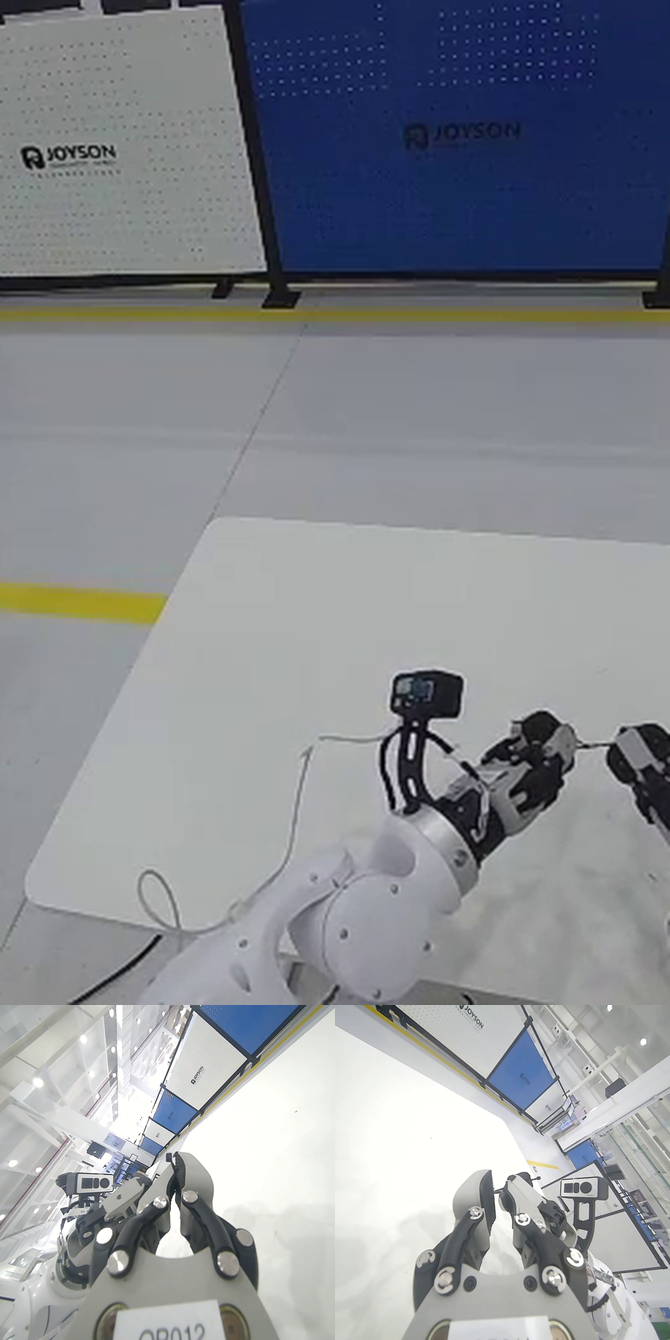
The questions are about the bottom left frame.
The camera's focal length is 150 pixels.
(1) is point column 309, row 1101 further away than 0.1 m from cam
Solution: yep
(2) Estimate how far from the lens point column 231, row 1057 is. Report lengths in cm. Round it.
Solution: The camera is 191 cm from point column 231, row 1057.
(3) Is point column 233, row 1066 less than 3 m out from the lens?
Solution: yep
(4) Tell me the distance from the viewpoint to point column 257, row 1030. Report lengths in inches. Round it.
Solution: Depth: 61 in.
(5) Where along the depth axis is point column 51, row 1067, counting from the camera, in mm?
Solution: 4052 mm.
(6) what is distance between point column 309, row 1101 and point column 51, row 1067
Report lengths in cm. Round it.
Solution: Estimated: 592 cm.
